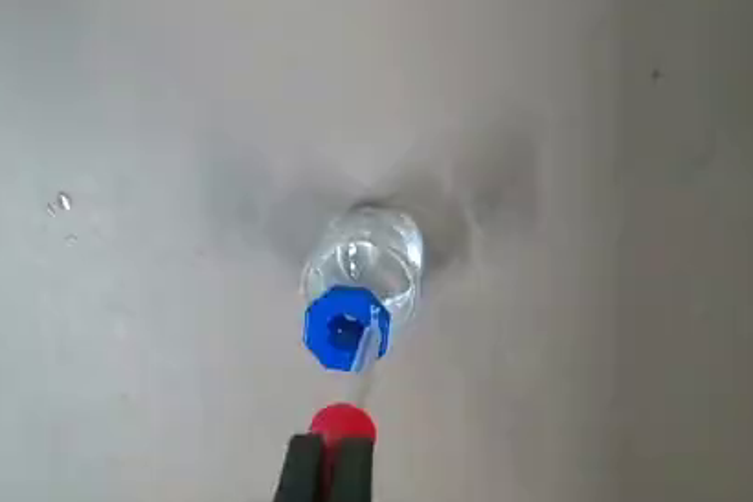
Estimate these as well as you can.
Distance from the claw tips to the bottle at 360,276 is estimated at 15.1 centimetres.
